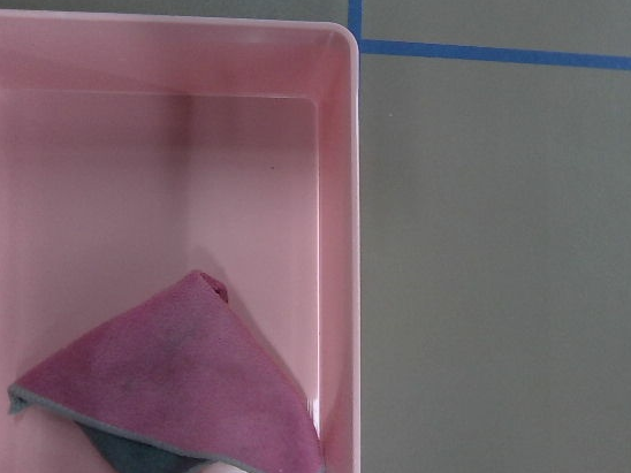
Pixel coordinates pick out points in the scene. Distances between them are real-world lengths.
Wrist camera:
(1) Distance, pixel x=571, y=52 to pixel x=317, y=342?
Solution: The distance is about 28.8 cm.
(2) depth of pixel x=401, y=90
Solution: Approximately 38.4 cm.
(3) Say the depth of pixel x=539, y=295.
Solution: Estimated at 38.9 cm.
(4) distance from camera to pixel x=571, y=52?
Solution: Looks like 39.6 cm.
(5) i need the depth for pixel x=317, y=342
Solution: 37.2 cm.
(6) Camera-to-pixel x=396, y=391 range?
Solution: Looks like 37.8 cm.
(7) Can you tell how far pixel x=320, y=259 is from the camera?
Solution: Depth: 37.3 cm.
